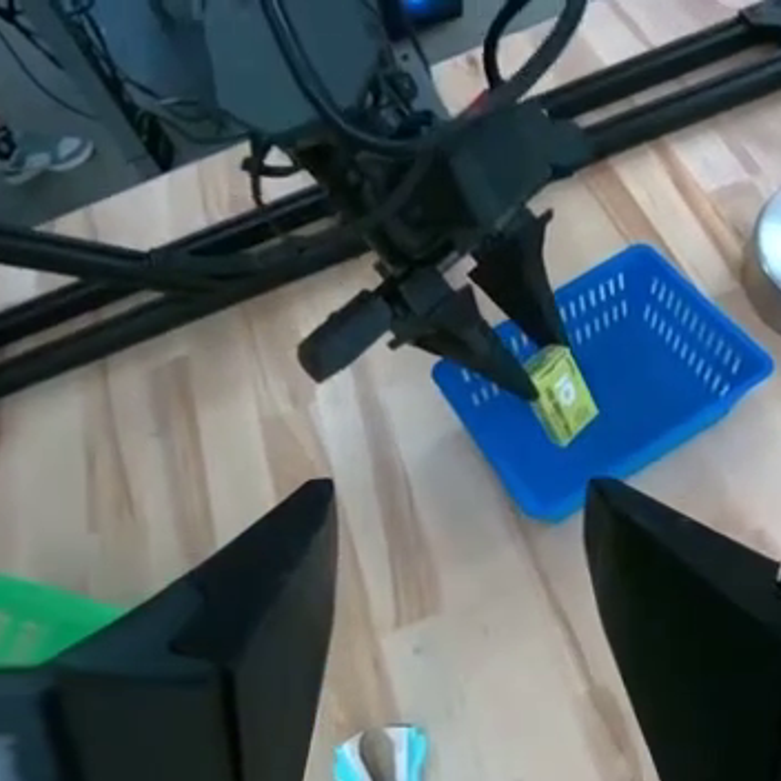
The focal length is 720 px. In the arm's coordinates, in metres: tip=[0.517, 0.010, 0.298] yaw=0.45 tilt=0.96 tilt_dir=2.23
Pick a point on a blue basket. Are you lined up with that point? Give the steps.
Blue basket: at (671, 362)
Going straight down, the gripper lands at: (611, 756)
Gap right in the picture ≈ 0.068 m
Gap up in the picture ≈ 0.219 m
Picture right, in the arm's axes = (cos(yaw), sin(yaw)) = (cos(0.45), sin(0.45)) = (0.900, 0.435)
Picture up, in the arm's axes = (-sin(yaw), cos(yaw)) = (-0.435, 0.900)
Move = gap right × picture right + gap up × picture up = 0.068 × (0.900, 0.435) + 0.219 × (-0.435, 0.900) = (-0.034, 0.227) m
Target = tip + move = (0.517, 0.010) + (-0.034, 0.227) = (0.483, 0.237) m
Length of the move = √((-0.034)² + 0.227²) = 0.230 m
Lined up (within 0.02 m)? 0.230 ≥ 0.02, so no
